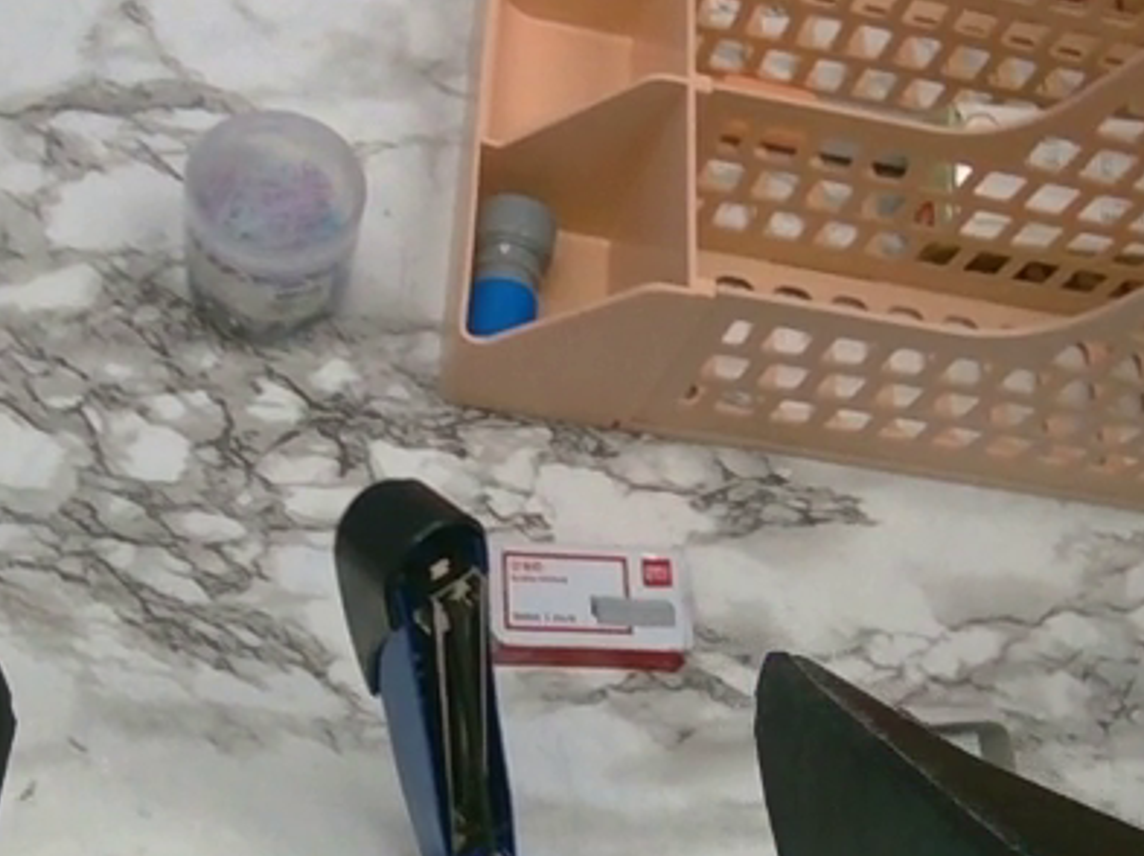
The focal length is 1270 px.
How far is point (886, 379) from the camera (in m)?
0.41
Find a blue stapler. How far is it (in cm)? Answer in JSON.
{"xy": [406, 540], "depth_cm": 26.5}
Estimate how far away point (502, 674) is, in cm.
41.1
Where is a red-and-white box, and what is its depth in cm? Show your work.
Location: (595, 604)
Edge pixels: (592, 548), (592, 665)
Apparent size = 665 - 548 = 117 px
Physical size ~ 3.8 cm
Depth = focal length * physical size / apparent size = 1270 * 3.8 / 117 = 41.2 cm
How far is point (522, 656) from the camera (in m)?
0.41
